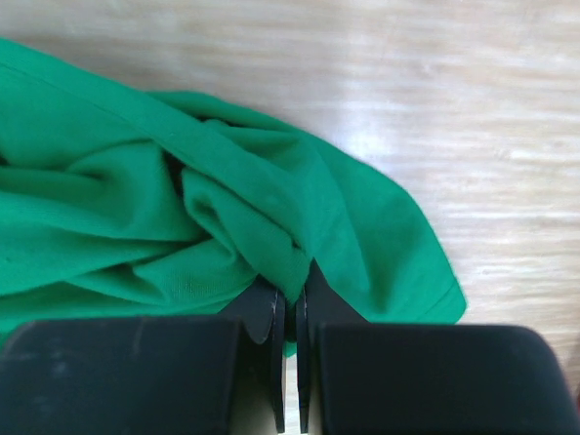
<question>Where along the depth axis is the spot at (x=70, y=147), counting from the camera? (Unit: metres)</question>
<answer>0.166 m</answer>
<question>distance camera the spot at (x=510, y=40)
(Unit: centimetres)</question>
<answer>18.4 cm</answer>
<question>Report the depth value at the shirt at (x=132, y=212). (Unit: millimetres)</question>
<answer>166 mm</answer>
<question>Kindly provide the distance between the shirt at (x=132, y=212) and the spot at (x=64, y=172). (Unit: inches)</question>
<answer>1.4 in</answer>
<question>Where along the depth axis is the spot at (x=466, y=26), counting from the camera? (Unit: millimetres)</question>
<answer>180 mm</answer>
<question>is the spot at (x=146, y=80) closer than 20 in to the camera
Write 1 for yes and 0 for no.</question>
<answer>1</answer>
